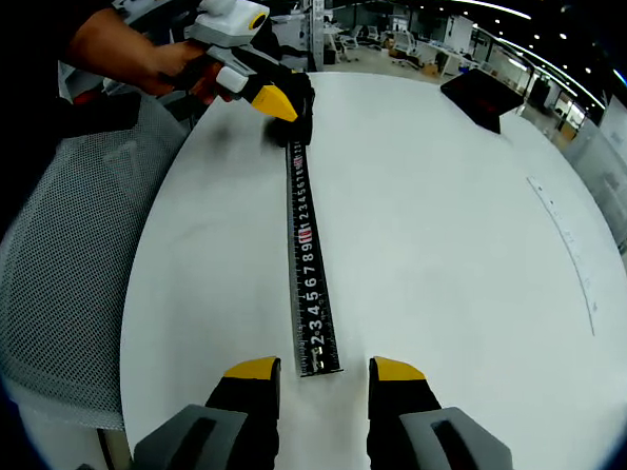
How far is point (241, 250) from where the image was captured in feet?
0.594

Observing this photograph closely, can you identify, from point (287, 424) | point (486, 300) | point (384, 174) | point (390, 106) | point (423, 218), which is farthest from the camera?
point (390, 106)

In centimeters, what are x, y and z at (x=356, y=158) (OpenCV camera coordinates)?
(4.8, -8.8, 24.1)

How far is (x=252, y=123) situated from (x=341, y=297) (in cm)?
29.1

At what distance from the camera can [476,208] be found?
19.8 cm

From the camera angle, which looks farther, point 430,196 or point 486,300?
point 430,196

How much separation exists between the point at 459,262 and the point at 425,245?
0.037 metres

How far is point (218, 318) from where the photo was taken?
149mm

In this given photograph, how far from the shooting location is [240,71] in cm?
18.5

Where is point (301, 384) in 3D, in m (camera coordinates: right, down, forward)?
(-0.009, 0.097, 0.122)

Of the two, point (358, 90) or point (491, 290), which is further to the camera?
point (358, 90)

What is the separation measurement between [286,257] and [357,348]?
3.45 inches

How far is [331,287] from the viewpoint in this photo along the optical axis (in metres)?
0.160

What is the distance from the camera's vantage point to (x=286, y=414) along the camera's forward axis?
11.0 cm

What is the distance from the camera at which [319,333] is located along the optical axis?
0.418ft

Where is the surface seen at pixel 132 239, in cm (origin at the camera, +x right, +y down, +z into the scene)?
(-22.7, 0.2, 21.1)

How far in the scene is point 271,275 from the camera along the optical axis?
0.549 feet

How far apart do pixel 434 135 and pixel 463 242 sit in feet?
0.624

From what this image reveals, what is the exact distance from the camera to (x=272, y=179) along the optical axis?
0.228m

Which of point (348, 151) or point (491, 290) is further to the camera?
point (348, 151)

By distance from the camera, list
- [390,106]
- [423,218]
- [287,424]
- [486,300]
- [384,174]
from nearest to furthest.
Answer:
[287,424] → [486,300] → [423,218] → [384,174] → [390,106]

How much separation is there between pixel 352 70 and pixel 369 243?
3.450m

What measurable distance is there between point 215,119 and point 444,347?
454 mm
